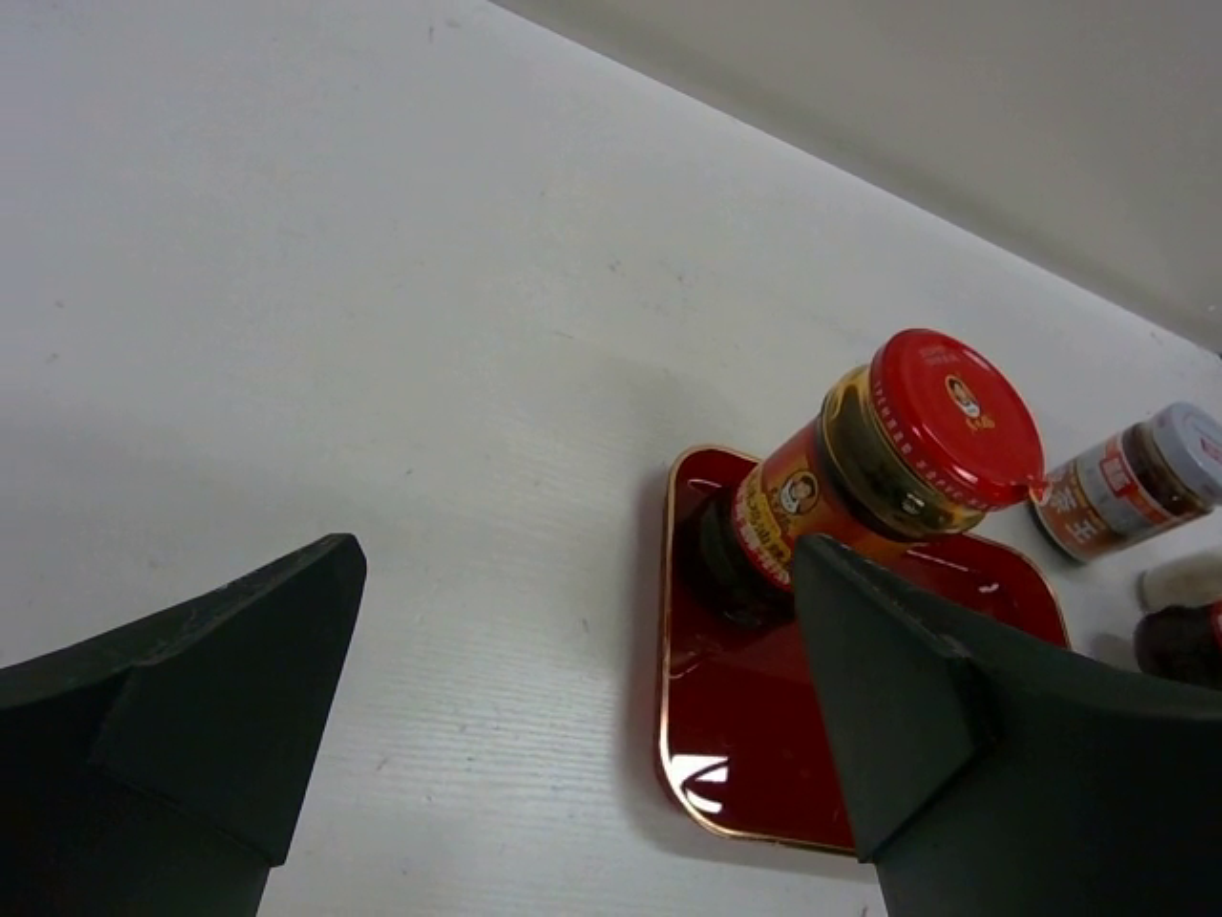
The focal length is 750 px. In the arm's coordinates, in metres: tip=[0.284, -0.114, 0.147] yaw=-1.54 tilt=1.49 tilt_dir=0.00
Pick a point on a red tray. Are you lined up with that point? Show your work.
Red tray: at (745, 755)
Going straight down, the gripper lands at: (409, 724)
Gap right in the image ≈ 0.131 m
Gap up in the image ≈ 0.002 m
Image right, in the arm's axes = (cos(yaw), sin(yaw)) = (cos(-1.54), sin(-1.54)) = (0.031, -1.000)
Image up, in the arm's axes = (-sin(yaw), cos(yaw)) = (1.000, 0.031)
Move = gap right × image right + gap up × image up = 0.131 × (0.031, -1.000) + 0.002 × (1.000, 0.031) = (0.006, -0.131) m
Goal = tip + move = (0.284, -0.114) + (0.006, -0.131) = (0.290, -0.245) m
Distance to move = √(0.006² + (-0.131)²) = 0.131 m
Lined up (within 0.02 m)? 0.131 ≥ 0.02, so no
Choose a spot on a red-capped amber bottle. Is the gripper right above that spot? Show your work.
Red-capped amber bottle: at (923, 440)
Going straight down, the gripper lands at: (409, 724)
Gap right in the image ≈ 0.109 m
Gap up in the image ≈ 0.060 m
Image right, in the arm's axes = (cos(yaw), sin(yaw)) = (cos(-1.54), sin(-1.54)) = (0.031, -1.000)
Image up, in the arm's axes = (-sin(yaw), cos(yaw)) = (1.000, 0.031)
Move = gap right × image right + gap up × image up = 0.109 × (0.031, -1.000) + 0.060 × (1.000, 0.031) = (0.063, -0.107) m
Goal = tip + move = (0.284, -0.114) + (0.063, -0.107) = (0.347, -0.221) m
Distance to move = √(0.063² + (-0.107)²) = 0.124 m
Lined up (within 0.02 m)? 0.124 ≥ 0.02, so no
